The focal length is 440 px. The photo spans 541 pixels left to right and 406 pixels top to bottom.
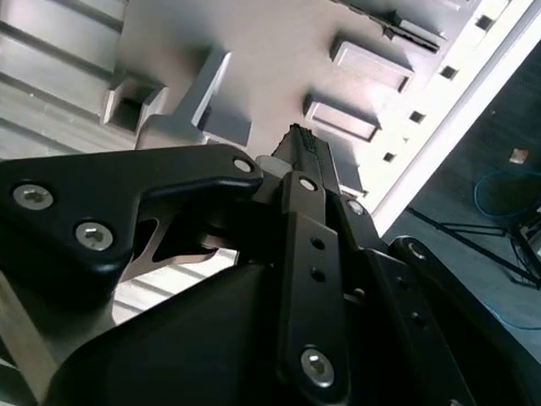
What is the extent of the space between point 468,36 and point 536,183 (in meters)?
1.189

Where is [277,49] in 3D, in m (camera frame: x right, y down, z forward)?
(0.005, -0.109, 0.304)

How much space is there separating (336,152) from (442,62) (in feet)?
0.334

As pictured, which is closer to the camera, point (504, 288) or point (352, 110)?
point (352, 110)

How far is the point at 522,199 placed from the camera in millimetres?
1325

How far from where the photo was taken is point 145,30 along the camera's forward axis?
301 millimetres

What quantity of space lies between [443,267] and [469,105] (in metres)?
0.248

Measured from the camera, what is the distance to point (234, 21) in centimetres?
29.5

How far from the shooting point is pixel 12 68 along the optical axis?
1.075ft

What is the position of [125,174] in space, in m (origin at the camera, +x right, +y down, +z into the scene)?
(-0.031, -0.006, 0.093)

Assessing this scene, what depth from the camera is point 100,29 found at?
0.309m

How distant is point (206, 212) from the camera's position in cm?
11.1

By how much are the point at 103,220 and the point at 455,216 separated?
1429 millimetres

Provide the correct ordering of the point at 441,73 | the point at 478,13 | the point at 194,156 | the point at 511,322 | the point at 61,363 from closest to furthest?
the point at 61,363 → the point at 194,156 → the point at 478,13 → the point at 441,73 → the point at 511,322

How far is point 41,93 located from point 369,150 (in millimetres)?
264

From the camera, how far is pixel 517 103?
45.20 inches

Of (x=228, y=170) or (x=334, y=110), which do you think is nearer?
(x=228, y=170)

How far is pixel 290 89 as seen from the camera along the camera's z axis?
321 millimetres

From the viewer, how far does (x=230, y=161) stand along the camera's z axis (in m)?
0.116

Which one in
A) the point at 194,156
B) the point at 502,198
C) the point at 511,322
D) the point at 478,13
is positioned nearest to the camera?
the point at 194,156

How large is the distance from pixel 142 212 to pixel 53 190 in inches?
0.72

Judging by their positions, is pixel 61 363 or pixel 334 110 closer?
pixel 61 363

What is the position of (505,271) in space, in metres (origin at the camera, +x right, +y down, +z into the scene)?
(0.806, 0.236, 1.503)
